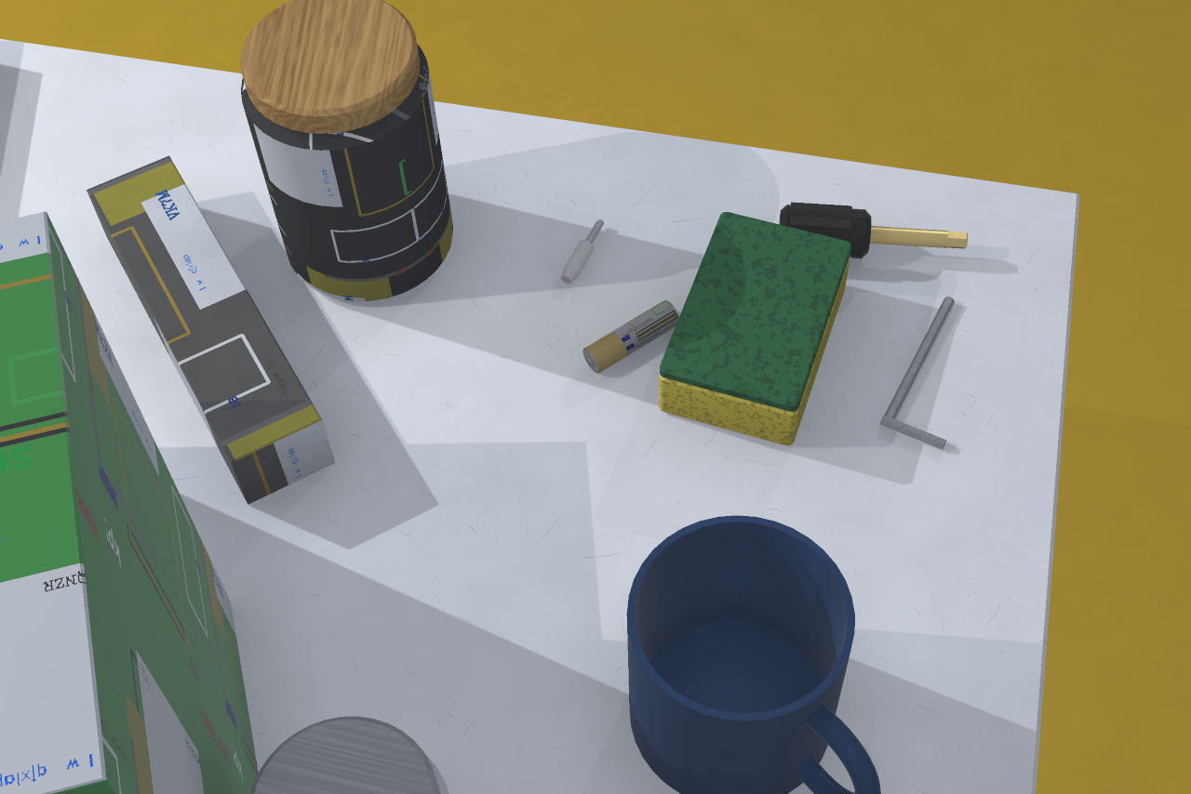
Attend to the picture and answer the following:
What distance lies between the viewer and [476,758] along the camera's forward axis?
68.4 centimetres

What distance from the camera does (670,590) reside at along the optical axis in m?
0.669

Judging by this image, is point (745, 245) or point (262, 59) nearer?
point (262, 59)

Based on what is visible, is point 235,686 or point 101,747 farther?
point 235,686

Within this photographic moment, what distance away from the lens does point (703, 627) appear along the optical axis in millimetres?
711

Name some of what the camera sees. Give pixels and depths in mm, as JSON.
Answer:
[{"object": "screwdriver", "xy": [862, 229], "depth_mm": 810}, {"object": "sponge", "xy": [755, 327], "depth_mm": 763}]

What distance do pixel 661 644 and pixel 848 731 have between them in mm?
122

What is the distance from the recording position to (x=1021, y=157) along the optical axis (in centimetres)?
181.0

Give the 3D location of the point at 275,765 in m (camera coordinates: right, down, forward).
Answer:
(-0.107, 0.124, 0.541)

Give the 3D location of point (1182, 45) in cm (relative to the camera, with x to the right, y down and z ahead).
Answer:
(69.3, -41.6, 190.3)

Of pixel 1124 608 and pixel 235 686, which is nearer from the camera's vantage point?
pixel 235 686

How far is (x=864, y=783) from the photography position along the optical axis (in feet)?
1.973

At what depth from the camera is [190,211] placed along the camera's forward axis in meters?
0.810

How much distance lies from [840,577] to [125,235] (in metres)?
0.404

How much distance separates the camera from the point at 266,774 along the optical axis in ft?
1.769

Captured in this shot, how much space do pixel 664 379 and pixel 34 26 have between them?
1.486 m

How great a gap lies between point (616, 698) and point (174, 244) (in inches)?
12.48

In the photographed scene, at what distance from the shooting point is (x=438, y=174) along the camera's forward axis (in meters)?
0.788
